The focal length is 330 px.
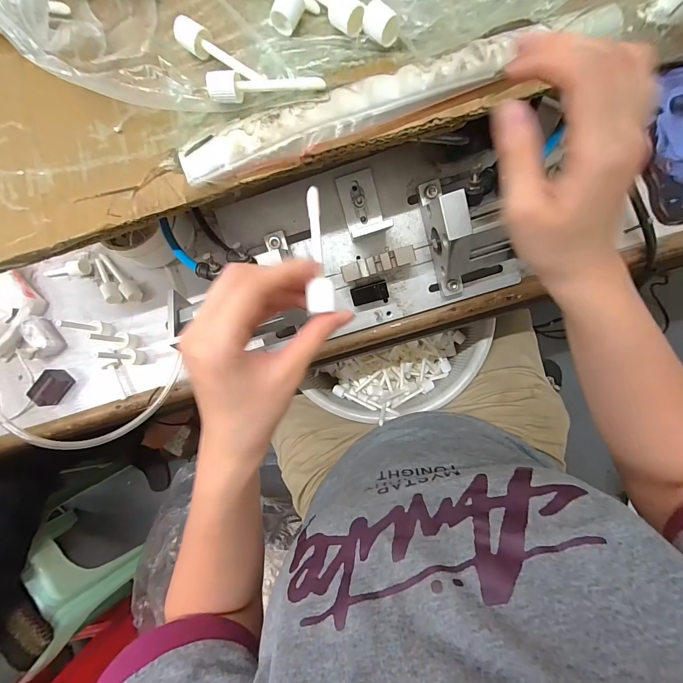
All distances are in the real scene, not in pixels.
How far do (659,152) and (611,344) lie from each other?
0.917 ft

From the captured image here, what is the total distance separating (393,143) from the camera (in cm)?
23.9

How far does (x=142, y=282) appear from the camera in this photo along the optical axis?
15.96 inches

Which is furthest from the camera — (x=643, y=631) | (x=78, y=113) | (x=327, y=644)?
(x=78, y=113)

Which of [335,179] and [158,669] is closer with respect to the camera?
[158,669]

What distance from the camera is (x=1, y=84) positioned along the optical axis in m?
0.283

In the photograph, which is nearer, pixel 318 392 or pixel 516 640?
pixel 516 640

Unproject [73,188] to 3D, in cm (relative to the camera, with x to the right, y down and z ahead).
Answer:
(-21.3, -12.2, 26.1)

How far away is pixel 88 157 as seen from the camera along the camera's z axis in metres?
0.262

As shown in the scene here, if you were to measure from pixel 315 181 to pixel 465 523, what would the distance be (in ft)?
1.013

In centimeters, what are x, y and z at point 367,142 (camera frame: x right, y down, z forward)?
(1.9, -14.1, 23.3)

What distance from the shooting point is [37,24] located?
0.223 meters

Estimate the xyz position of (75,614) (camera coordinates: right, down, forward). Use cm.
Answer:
(-58.4, 60.0, 72.1)

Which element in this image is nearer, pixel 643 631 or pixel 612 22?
pixel 643 631

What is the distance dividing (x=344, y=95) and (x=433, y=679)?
13.10 inches

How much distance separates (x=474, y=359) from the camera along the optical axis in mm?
525

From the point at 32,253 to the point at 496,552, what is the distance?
0.398m

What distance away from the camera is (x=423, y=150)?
31.3 centimetres

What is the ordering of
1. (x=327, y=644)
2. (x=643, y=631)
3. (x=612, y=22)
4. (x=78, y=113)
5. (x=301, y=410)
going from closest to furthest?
(x=643, y=631) → (x=327, y=644) → (x=612, y=22) → (x=78, y=113) → (x=301, y=410)

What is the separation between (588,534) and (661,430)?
0.388 feet

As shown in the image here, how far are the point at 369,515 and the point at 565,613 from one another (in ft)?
0.394

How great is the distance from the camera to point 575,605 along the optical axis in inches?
6.24

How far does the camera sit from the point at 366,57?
0.777 feet
